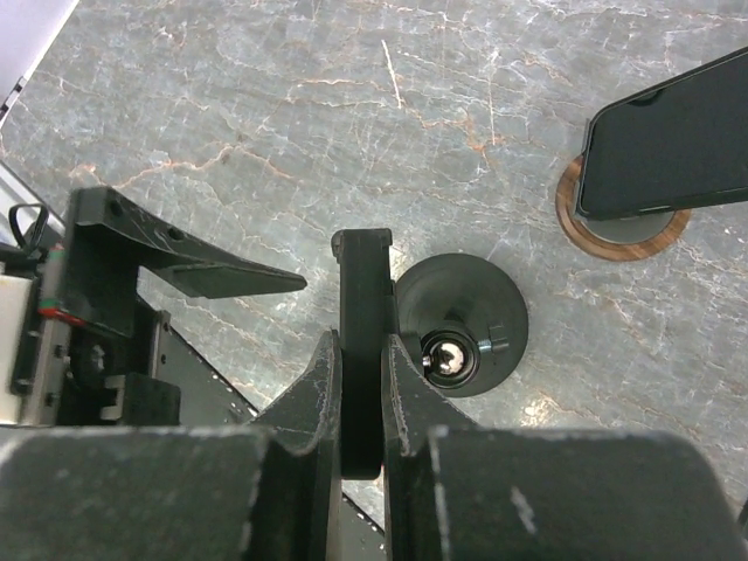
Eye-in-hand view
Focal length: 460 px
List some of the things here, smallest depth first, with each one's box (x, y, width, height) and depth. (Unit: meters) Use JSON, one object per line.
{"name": "black smartphone", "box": [576, 48, 172, 172], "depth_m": 0.237}
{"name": "round wooden phone stand", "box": [555, 155, 136, 107], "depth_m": 0.332}
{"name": "black round stand", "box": [396, 254, 132, 143], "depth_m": 0.351}

